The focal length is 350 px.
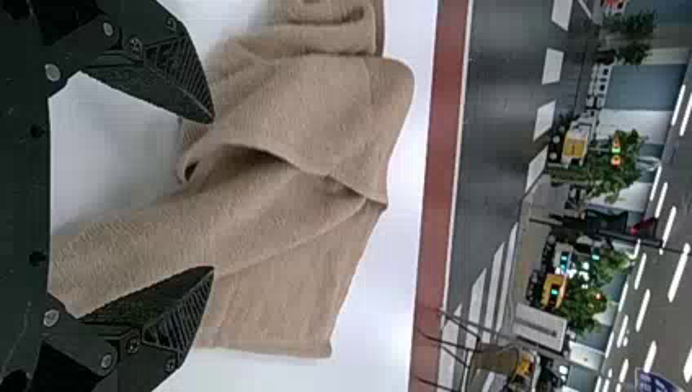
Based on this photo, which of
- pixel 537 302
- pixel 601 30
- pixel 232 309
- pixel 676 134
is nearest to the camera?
pixel 232 309

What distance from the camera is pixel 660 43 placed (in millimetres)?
10752

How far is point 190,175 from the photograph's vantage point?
26.2cm

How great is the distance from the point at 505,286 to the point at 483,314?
123.3 centimetres

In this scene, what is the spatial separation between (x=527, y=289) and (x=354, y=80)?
923.8 centimetres

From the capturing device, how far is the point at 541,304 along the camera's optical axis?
8.212m

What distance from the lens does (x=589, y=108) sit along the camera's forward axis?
12.196 meters

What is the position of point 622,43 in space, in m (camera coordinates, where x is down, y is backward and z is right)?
(-4.848, -11.207, 8.857)

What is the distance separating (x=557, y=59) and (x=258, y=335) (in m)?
7.794

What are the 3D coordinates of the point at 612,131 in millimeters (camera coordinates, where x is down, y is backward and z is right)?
(-2179, -12082, 9209)

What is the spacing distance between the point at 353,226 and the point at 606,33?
48.364 ft

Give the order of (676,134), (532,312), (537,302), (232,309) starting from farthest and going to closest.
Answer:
1. (676,134)
2. (537,302)
3. (532,312)
4. (232,309)

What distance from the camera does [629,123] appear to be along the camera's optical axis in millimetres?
11821

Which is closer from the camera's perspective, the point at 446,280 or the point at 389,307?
the point at 389,307

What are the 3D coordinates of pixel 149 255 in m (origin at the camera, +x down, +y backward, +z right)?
(0.041, -0.236, -0.132)

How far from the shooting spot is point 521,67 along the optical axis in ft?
14.438

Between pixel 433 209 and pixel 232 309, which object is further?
pixel 433 209

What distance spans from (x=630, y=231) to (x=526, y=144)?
1.993m

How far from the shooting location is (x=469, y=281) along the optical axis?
4.236m

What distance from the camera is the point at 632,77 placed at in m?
11.444

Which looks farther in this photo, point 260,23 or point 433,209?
point 433,209

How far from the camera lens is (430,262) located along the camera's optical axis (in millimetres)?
2999

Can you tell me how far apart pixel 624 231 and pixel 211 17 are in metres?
6.745
